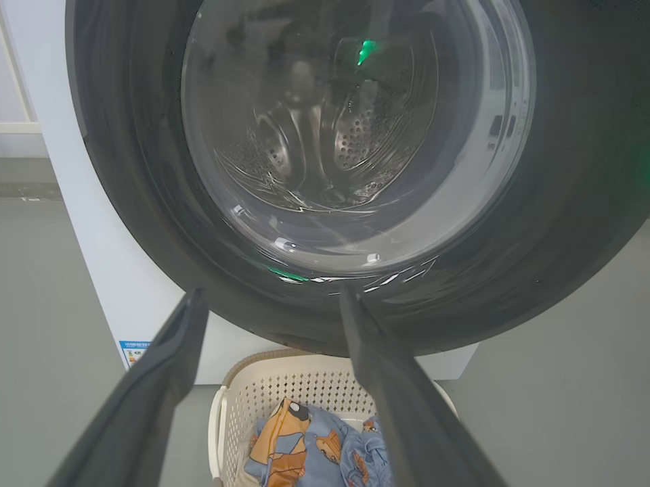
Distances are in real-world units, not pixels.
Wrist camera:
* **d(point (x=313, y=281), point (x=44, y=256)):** 77.9 centimetres
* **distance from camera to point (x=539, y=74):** 30.5 centimetres
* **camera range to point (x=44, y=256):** 75.7 centimetres
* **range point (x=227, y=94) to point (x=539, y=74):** 28.5 centimetres
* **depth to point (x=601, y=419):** 61.0 centimetres
